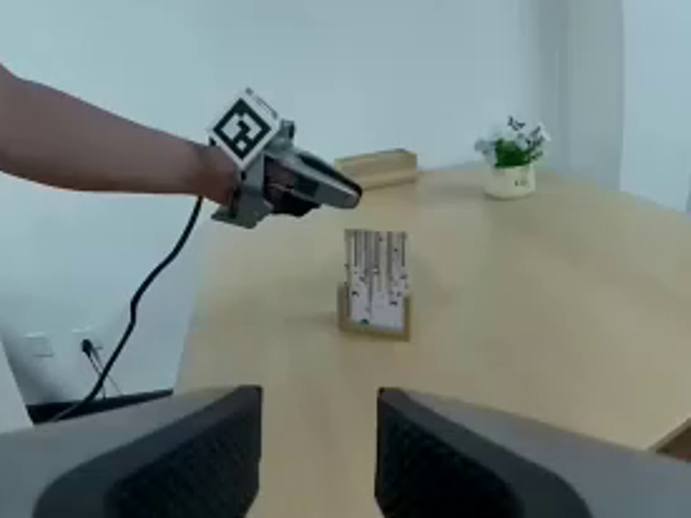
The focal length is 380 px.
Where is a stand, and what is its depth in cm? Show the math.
Location: (378, 285)
Edge pixels: (372, 331), (379, 231)
Span in the image = √((379 - 372)² + (331 - 231)²) = 100 px
Actual span ≈ 13.4 cm
Distance from the camera = focal length · actual span / span in the image = 380 · 13.4 / 100 = 50.9 cm
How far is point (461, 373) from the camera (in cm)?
39.5
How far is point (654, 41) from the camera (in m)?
0.962
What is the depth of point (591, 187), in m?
0.865
